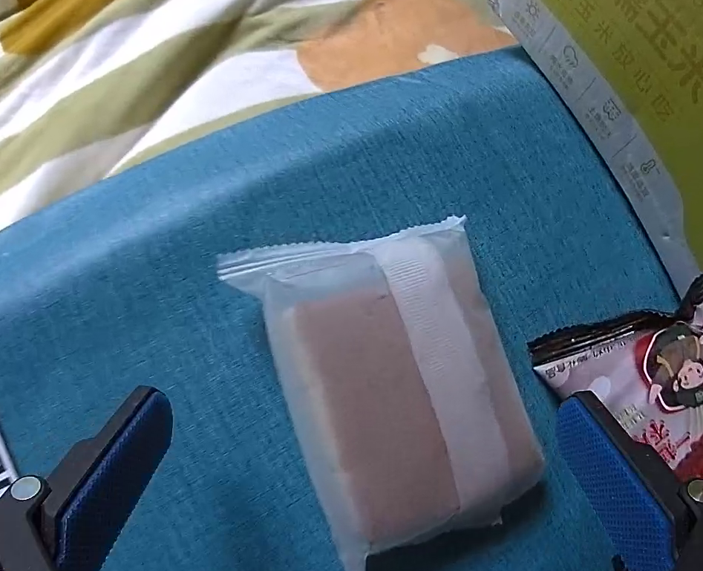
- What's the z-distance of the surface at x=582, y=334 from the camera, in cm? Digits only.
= 15.1
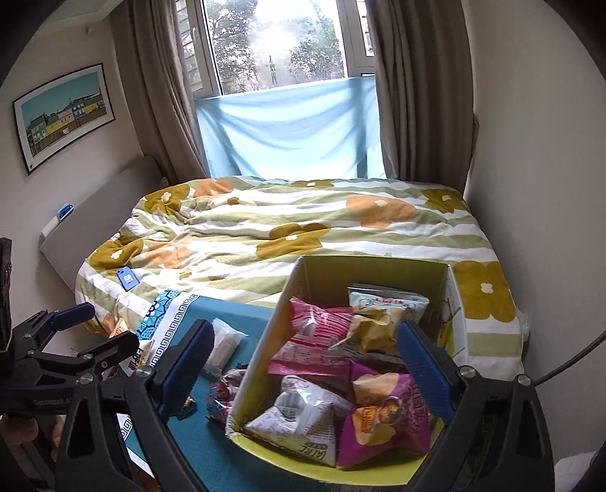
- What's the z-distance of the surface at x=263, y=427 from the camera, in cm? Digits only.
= 20.2
